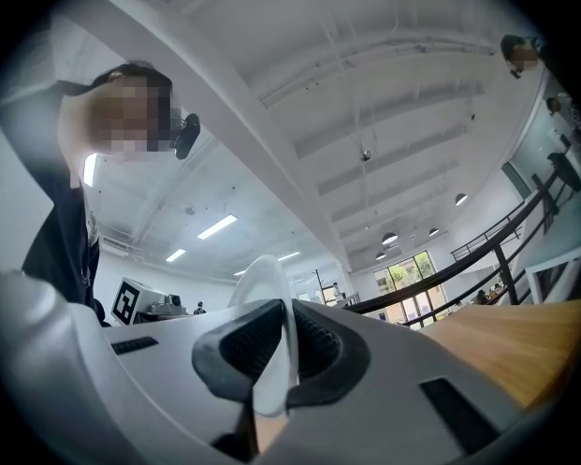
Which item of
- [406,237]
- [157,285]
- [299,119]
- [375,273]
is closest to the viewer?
[299,119]

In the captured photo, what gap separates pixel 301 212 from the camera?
6.417 ft

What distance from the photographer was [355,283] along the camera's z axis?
7620mm

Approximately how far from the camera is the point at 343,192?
414.3cm

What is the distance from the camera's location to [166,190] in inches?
95.45

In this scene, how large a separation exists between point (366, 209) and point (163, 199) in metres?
6.061

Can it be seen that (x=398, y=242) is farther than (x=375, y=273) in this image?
No

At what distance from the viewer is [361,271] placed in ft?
24.707

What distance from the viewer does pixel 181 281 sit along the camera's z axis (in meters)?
5.174

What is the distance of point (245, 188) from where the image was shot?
327.8cm

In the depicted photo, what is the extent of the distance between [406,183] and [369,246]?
14.366 ft

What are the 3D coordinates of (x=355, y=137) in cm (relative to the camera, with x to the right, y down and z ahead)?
(137.0, -199.8, 251.3)

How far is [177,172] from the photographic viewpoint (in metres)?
2.190

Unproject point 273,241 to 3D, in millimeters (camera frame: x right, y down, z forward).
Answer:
(-721, 402, 6012)

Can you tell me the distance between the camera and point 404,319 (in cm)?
567.5

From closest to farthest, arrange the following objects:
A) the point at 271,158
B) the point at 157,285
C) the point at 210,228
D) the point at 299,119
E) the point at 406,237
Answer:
the point at 271,158 < the point at 299,119 < the point at 210,228 < the point at 157,285 < the point at 406,237

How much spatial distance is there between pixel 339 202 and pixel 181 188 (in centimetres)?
457.1

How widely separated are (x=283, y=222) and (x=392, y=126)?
13.634ft

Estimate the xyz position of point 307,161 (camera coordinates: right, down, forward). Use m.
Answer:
(0.393, -1.626, 3.031)

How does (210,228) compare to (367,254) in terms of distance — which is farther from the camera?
(367,254)

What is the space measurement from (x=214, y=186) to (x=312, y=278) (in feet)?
18.587

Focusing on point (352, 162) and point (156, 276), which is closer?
point (352, 162)

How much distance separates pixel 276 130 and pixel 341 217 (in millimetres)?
3849
